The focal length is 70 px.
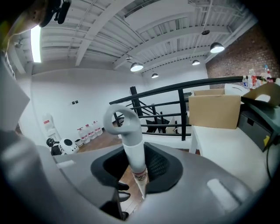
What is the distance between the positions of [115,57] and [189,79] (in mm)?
5485

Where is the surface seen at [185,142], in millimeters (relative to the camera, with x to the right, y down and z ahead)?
(747, 518, 864)

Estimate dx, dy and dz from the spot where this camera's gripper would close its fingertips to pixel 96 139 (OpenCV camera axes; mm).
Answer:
(-1389, 906, 1805)

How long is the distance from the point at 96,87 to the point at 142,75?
15.312ft

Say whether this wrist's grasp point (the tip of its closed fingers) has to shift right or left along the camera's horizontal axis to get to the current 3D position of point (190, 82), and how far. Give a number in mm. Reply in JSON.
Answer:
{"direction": "right", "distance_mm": 622}

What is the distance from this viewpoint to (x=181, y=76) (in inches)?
176.27

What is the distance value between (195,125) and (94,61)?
11.934ft

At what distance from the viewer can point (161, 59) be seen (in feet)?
11.014

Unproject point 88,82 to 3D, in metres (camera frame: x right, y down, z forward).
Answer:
(-1.920, -1.079, 2.082)

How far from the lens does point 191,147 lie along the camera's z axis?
16.05 inches

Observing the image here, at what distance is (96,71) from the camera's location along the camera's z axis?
2.297 metres

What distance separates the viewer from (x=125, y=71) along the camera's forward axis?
3835mm

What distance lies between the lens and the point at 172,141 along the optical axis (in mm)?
987

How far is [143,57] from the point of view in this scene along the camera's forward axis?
126.78 inches

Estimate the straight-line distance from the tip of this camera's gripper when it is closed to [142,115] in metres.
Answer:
2.432

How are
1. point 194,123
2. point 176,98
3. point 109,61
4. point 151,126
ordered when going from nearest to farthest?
point 194,123 → point 151,126 → point 109,61 → point 176,98

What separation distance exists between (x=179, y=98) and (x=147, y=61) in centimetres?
433.2

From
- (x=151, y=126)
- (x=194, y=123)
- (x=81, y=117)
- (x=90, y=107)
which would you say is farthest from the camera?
(x=90, y=107)

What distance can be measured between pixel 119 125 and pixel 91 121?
140.2 cm

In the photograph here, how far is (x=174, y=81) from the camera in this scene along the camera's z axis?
4.904 m

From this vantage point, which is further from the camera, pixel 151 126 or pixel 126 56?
pixel 126 56

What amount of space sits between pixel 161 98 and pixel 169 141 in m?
5.386

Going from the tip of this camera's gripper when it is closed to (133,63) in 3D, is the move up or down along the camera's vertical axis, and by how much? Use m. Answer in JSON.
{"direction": "up", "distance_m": 1.757}

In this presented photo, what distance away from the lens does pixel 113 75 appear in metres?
3.058

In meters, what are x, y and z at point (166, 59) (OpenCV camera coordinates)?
(1.744, -3.133, 3.350)

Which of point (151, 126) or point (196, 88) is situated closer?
point (151, 126)

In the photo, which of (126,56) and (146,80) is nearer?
(126,56)
